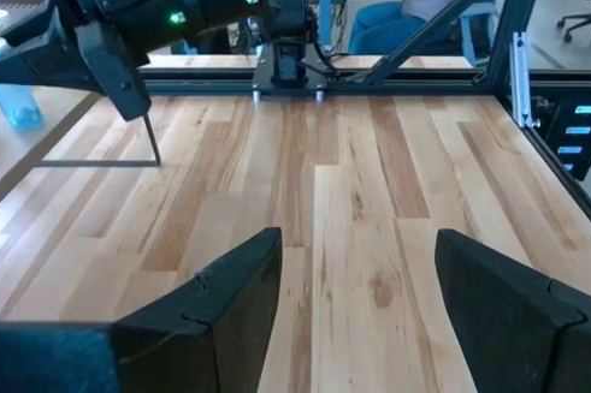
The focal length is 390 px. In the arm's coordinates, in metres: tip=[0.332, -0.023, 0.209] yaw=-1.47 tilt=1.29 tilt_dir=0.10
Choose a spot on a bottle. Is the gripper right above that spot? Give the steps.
Bottle: pixel (13, 97)
Going straight down, the gripper lands: below the image
Error right in the image ~ -0.245 m
Error up in the image ~ 0.188 m
Image right, in the arm's axes = (cos(yaw), sin(yaw)) = (cos(-1.47), sin(-1.47)) = (0.101, -0.995)
Image up, in the arm's axes = (-sin(yaw), cos(yaw)) = (0.995, 0.101)
Move = error right * image right + error up * image up = -0.245 * (0.101, -0.995) + 0.188 * (0.995, 0.101) = (0.162, 0.263) m
New position = tip + move = (0.332, -0.023) + (0.162, 0.263) = (0.494, 0.240) m
Length of the move = sqrt(0.162**2 + 0.263**2) = 0.309 m
Lined up (within 0.02 m)? 0.309 >= 0.02, so no
